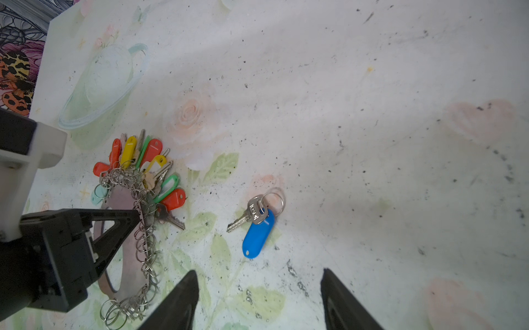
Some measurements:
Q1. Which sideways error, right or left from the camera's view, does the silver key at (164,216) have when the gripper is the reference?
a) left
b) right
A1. a)

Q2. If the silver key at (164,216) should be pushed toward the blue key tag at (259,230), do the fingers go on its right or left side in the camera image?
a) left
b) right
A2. a)

